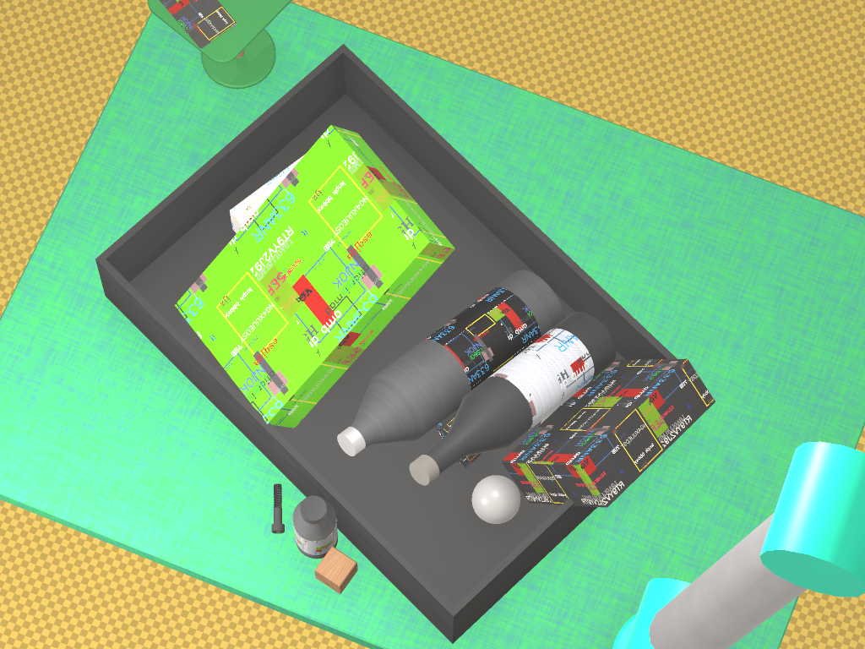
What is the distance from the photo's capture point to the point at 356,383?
3.728 meters

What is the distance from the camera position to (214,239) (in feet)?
12.444

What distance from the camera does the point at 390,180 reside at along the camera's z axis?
3.579 meters

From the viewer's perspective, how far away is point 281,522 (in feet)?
12.008

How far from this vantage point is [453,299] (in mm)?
3766

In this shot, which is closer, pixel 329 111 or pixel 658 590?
pixel 658 590

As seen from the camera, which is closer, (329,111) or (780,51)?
(329,111)

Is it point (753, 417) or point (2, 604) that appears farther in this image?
point (2, 604)

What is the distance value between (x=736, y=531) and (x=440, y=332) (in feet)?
1.387

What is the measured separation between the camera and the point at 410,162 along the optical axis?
150.75 inches

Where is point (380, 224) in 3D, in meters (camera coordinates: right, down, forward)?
(-0.059, -0.113, 3.537)

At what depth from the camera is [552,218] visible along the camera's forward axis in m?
3.807

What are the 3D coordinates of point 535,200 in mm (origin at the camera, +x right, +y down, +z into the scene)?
(126, -151, 3815)

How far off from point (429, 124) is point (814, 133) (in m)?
0.902

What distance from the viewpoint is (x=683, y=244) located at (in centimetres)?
379.5

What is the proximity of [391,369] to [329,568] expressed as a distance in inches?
9.70

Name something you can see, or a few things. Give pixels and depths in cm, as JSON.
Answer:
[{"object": "ball", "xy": [496, 499], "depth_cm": 362.0}, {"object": "bottle", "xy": [315, 526], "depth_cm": 356.5}]

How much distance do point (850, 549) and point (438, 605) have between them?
75.4 cm
